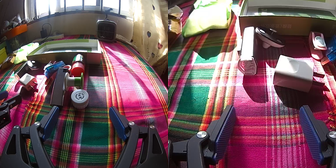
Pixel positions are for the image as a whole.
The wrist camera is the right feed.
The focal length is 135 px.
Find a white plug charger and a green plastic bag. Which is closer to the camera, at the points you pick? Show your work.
White plug charger: at (293, 73), depth ≈ 13.2 cm
Green plastic bag: at (208, 14), depth ≈ 20.2 cm
Compare the depths: 13.2 < 20.2
Closer: white plug charger
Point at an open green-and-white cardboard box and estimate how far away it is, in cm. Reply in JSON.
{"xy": [303, 25], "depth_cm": 19.9}
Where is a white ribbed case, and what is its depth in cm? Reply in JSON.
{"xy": [247, 50], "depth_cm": 15.0}
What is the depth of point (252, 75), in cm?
15.8
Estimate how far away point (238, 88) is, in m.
0.145
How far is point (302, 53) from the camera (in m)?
0.185
